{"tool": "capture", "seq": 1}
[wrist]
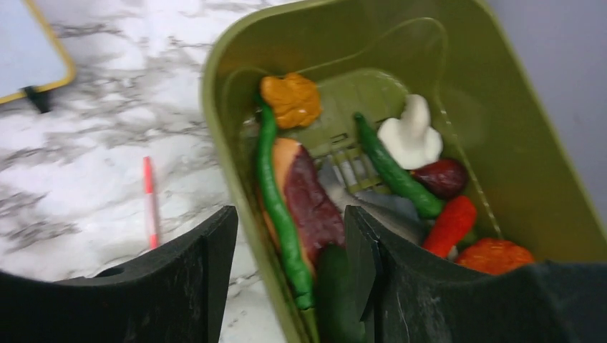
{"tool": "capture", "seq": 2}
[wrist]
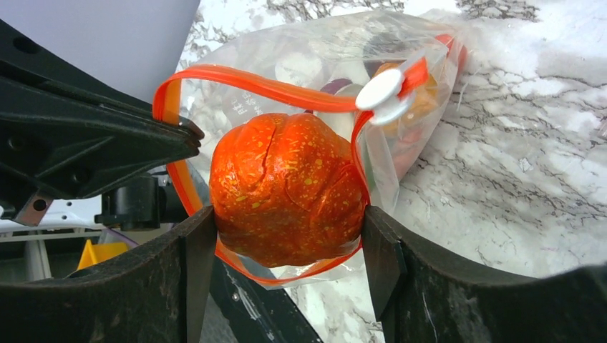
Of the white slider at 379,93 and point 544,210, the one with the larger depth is point 544,210.
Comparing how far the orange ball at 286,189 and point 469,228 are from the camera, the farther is point 469,228.
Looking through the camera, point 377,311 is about 118 millimetres away.
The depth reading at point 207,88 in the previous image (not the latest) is 227 millimetres.
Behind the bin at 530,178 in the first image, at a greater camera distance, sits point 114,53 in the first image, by 86 millimetres.
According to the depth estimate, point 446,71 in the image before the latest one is 349 millimetres from the camera.
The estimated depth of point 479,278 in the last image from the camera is 62 millimetres.
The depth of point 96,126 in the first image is 368 millimetres.
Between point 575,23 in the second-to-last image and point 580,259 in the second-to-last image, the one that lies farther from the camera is point 575,23 in the second-to-last image.
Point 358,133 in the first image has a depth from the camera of 395 millimetres.
